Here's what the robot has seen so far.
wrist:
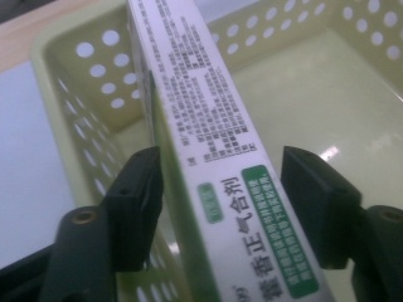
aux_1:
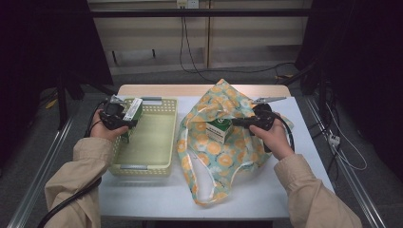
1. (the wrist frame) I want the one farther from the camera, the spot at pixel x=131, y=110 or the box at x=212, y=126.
The spot at pixel x=131, y=110.
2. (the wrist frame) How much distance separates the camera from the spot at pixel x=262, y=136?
Approximately 7.5 inches.
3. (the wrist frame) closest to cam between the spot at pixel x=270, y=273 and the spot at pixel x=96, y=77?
The spot at pixel x=270, y=273.
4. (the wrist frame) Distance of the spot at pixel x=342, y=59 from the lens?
Approximately 8.2 inches.
